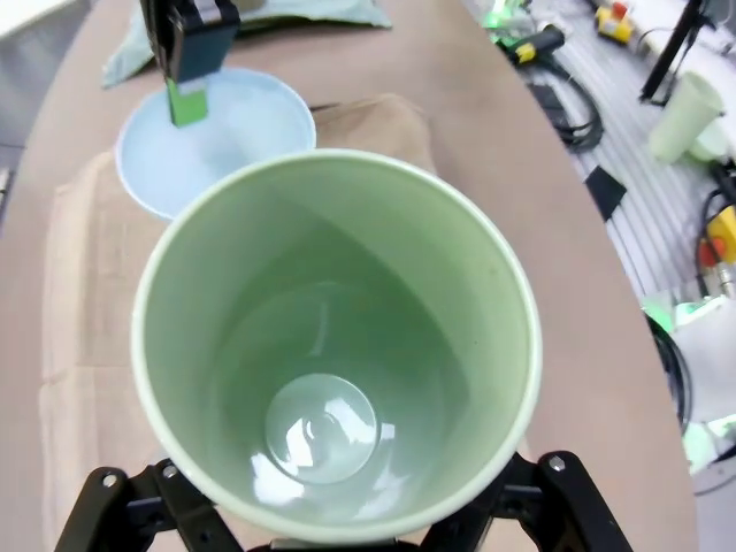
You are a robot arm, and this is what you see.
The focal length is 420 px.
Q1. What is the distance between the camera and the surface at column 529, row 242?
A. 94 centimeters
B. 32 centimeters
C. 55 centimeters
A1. B

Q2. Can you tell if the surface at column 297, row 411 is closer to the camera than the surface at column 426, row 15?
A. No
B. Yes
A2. B

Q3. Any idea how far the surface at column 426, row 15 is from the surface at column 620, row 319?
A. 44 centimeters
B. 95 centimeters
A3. A

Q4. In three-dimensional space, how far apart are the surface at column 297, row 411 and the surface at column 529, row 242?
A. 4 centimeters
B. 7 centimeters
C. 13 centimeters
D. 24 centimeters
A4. D

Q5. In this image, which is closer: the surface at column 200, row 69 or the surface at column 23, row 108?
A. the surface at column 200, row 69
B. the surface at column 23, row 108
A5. A

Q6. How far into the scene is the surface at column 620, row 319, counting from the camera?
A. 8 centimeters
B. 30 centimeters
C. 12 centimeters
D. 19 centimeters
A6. B

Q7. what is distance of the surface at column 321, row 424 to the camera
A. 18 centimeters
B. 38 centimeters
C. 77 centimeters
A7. A

